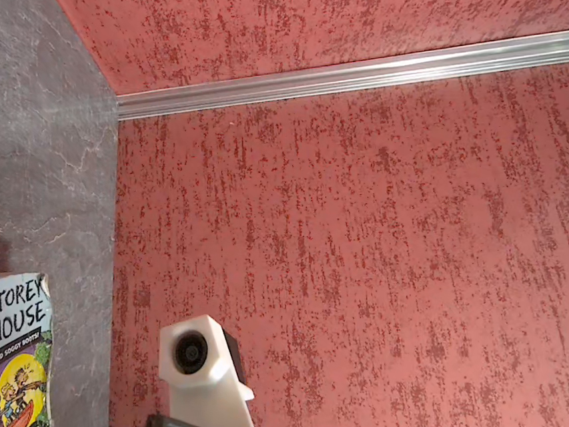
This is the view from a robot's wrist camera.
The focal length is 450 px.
depth reading for the surface at (64, 246): 500 mm
closest to lens, the surface at (348, 300) or the surface at (26, 323): The surface at (26, 323)
the surface at (522, 176) z distance from camera: 802 mm
straight-line distance the surface at (479, 121) to the surface at (64, 246): 666 mm
the surface at (479, 121) vs the surface at (386, 387) nearer: The surface at (386, 387)
distance from camera to the surface at (253, 194): 788 mm
